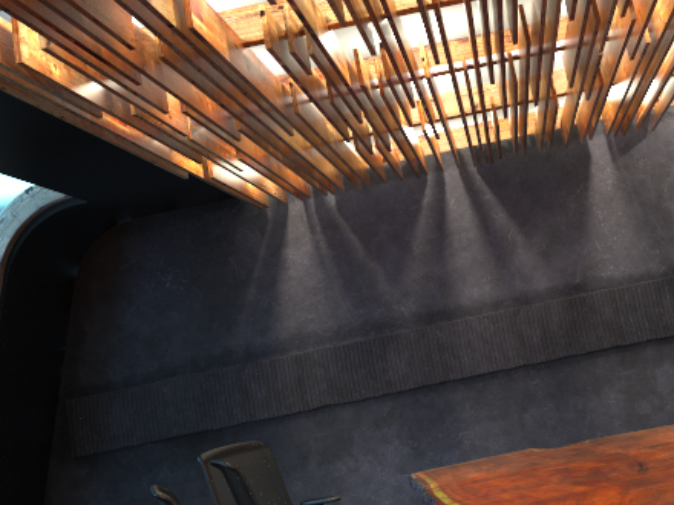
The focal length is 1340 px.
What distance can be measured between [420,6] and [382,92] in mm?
1812

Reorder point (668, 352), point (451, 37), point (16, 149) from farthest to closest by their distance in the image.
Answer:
point (668, 352) → point (451, 37) → point (16, 149)

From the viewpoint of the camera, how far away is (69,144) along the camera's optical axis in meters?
7.83

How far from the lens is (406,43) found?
6.77 m

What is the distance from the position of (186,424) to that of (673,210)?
4.27 meters

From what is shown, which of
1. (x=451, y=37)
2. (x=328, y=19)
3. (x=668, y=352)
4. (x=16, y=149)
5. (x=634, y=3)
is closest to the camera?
(x=328, y=19)

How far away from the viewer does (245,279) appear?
1141 centimetres

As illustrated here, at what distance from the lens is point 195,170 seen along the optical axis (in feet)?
29.5

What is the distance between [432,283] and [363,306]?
1.93 ft

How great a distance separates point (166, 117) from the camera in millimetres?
7124

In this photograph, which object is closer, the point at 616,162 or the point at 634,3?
the point at 634,3

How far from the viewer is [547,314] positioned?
11049 mm

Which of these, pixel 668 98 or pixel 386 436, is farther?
pixel 386 436

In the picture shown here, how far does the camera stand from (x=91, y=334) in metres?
11.5

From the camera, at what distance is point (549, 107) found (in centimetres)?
965

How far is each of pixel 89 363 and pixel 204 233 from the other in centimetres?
137

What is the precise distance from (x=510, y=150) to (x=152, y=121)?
15.6 feet

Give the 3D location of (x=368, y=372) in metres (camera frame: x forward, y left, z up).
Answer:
(11.21, -0.26, -0.93)

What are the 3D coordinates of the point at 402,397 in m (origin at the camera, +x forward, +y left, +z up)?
(11.18, -0.53, -1.12)

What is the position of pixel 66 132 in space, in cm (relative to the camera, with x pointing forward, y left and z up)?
(748, 147, 66)

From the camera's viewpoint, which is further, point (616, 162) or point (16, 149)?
point (616, 162)

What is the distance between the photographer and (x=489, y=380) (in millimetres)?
11100

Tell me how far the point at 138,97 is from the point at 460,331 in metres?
5.30
